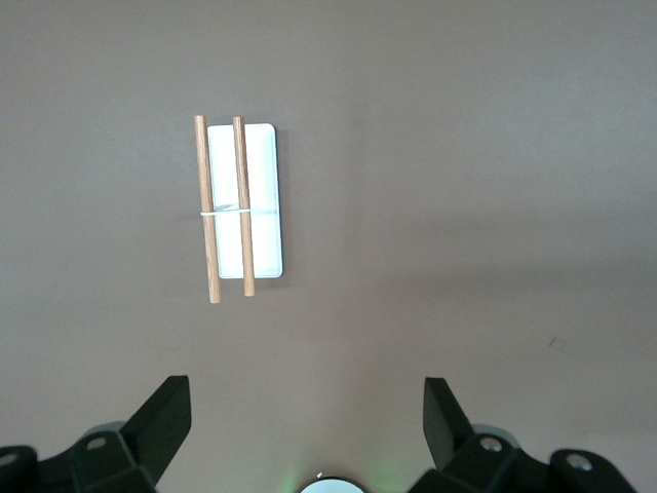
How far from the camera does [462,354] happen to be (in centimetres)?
66.7

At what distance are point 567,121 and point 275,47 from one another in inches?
17.92

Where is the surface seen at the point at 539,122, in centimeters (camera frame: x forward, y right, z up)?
(60.1, 31.6, 19.5)

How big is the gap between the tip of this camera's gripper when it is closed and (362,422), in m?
0.584

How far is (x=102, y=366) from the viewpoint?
68.9cm

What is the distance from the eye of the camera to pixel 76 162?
63.1 cm

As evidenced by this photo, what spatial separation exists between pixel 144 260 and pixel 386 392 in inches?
18.30

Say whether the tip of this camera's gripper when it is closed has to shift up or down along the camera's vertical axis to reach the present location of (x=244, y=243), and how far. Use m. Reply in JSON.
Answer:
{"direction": "up", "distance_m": 0.072}

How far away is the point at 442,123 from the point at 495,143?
0.086m

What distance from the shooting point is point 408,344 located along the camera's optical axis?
2.187 ft

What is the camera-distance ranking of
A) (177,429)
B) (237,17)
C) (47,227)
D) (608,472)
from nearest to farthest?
1. (608,472)
2. (177,429)
3. (237,17)
4. (47,227)

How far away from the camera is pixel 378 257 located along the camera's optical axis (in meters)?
0.643

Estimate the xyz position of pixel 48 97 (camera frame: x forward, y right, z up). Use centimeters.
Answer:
(61.5, -44.1, 24.0)

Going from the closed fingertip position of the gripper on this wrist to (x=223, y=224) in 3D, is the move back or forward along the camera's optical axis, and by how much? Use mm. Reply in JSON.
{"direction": "forward", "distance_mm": 464}

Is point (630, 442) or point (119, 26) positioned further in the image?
point (630, 442)

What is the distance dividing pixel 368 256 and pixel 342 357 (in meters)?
0.180

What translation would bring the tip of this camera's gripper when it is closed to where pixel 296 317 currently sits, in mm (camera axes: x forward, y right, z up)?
(500, -49, -49)

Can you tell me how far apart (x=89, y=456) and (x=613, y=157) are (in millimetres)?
734

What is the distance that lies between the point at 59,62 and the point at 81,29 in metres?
0.061

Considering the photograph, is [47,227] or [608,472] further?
[47,227]

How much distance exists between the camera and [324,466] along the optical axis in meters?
0.710

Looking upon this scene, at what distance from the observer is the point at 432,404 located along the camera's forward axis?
0.137 meters

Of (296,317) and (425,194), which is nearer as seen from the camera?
(425,194)

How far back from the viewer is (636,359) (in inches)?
25.97

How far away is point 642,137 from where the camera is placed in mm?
600

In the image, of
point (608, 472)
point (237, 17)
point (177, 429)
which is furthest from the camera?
point (237, 17)

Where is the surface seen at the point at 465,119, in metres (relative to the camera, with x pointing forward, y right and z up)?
(0.603, 0.204, 0.200)
